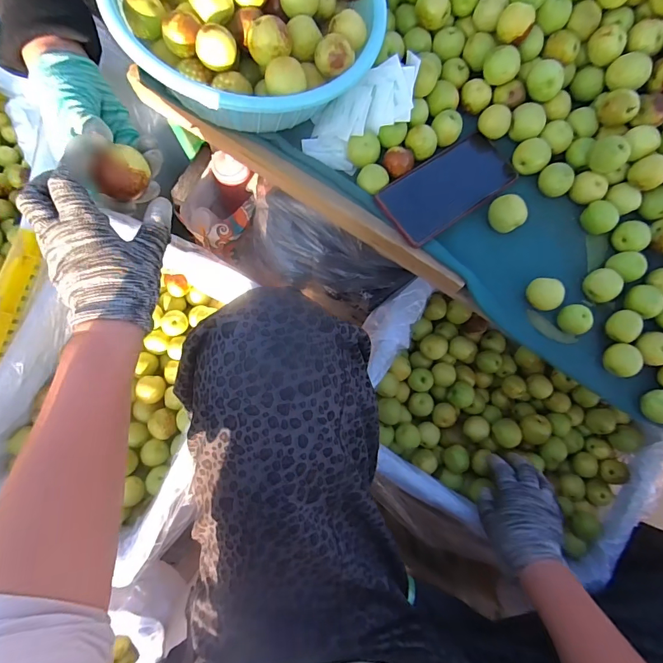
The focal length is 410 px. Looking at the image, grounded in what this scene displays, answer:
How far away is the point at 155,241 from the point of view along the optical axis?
1.072 feet

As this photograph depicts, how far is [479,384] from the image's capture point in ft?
2.024

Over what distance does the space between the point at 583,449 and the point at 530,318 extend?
0.293 meters

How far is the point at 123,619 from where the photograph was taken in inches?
19.89

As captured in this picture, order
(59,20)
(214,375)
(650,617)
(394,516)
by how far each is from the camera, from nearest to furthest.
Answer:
(214,375) → (59,20) → (650,617) → (394,516)

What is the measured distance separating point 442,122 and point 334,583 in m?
0.480

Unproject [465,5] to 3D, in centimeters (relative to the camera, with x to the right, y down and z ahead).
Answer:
(14.8, -36.2, 45.9)

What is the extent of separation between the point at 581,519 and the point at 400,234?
1.592 feet

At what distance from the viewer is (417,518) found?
55.0cm

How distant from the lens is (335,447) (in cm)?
32.7

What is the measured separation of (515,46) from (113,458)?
1.841ft

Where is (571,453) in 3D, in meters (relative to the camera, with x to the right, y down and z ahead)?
(0.363, 0.184, 0.625)

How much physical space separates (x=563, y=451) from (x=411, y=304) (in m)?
0.313

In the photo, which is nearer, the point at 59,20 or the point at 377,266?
the point at 59,20

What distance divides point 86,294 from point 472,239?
0.387 metres

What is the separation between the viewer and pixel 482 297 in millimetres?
461

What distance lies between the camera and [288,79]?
380 mm

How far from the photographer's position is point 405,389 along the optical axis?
0.604 m

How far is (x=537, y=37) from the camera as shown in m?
0.455

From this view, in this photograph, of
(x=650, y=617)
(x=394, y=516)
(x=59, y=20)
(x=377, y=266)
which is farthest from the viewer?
(x=377, y=266)

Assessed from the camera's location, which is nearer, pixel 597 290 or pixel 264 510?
pixel 264 510

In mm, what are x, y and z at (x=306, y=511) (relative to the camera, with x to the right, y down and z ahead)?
(-20, 140, 322)
